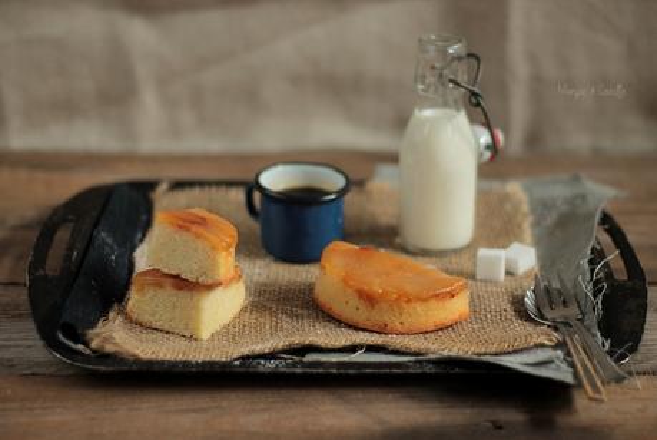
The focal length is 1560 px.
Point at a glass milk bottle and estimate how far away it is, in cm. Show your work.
Pixel: (437, 154)
Edge pixels: (434, 251), (443, 36)
Size in the image = sqrt((443 - 434)^2 + (251 - 36)^2) = 215 px
True size: about 17.8 cm
Distance from the camera = focal length * true size / size in the image = 1560 * 17.8 / 215 = 129.2 cm
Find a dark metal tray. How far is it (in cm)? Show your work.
Pixel: (105, 275)
Edge pixels: (27, 275), (641, 323)
Size in the image = sqrt((641 - 27)^2 + (323 - 275)^2) = 616 px
True size: about 48.1 cm
Distance from the camera = focal length * true size / size in the image = 1560 * 48.1 / 616 = 121.8 cm
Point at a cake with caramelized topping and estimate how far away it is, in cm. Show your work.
Pixel: (387, 291)
Edge pixels: (319, 275), (468, 308)
Size in the image = sqrt((468 - 319)^2 + (308 - 275)^2) = 153 px
True size: about 11.3 cm
Distance from the camera = focal length * true size / size in the image = 1560 * 11.3 / 153 = 115.2 cm
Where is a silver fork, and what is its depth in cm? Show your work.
Pixel: (570, 341)
Edge pixels: (536, 277), (603, 400)
Size in the image = sqrt((603 - 536)^2 + (400 - 277)^2) = 140 px
True size: about 9.9 cm
Distance from the camera = focal length * true size / size in the image = 1560 * 9.9 / 140 = 110.3 cm
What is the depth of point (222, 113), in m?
1.67
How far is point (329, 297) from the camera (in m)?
1.18
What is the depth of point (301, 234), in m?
1.27
